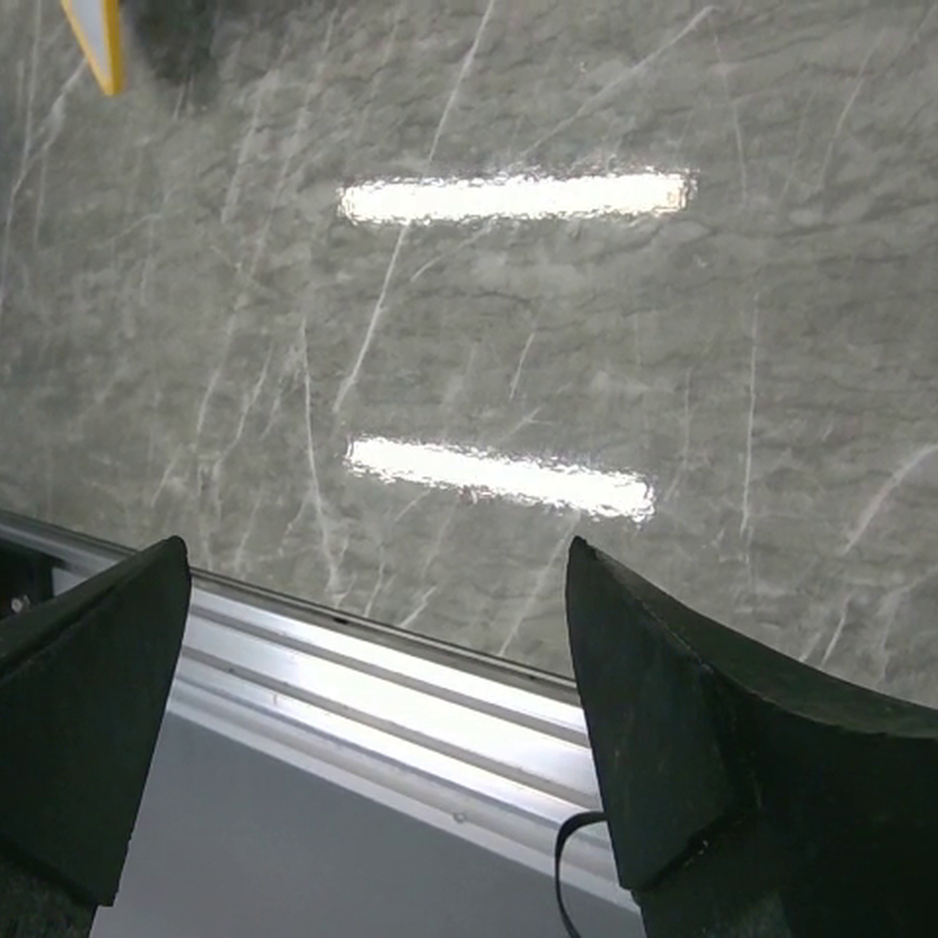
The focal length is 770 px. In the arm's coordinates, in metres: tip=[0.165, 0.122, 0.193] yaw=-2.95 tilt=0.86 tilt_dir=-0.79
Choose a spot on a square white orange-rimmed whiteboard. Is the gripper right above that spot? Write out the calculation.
Square white orange-rimmed whiteboard: pixel (96, 47)
Spot straight below the gripper: (649, 437)
Gap right in the image ≈ -0.253 m
Gap up in the image ≈ 0.172 m
Image right, in the arm's axes = (cos(yaw), sin(yaw)) = (cos(-2.95), sin(-2.95)) = (-0.982, -0.190)
Image up, in the arm's axes = (-sin(yaw), cos(yaw)) = (0.190, -0.982)
Move = gap right × image right + gap up × image up = -0.253 × (-0.982, -0.190) + 0.172 × (0.190, -0.982) = (0.281, -0.121) m
Target = tip + move = (0.165, 0.122) + (0.281, -0.121) = (0.446, 0.001) m
Length of the move = √(0.281² + (-0.121)²) = 0.306 m
Lined up (within 0.02 m)? 0.306 ≥ 0.02, so no
